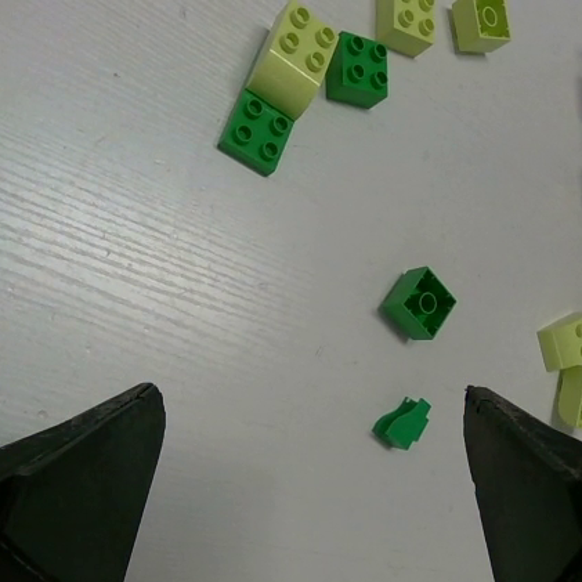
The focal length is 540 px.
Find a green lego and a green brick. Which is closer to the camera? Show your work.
Green lego: at (419, 303), depth ≈ 32.2 cm
Green brick: at (256, 132), depth ≈ 28.4 cm
Depths: 28.4 < 32.2
Closer: green brick
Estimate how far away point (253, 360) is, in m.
0.290
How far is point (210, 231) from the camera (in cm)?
28.0
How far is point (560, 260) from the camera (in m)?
0.426
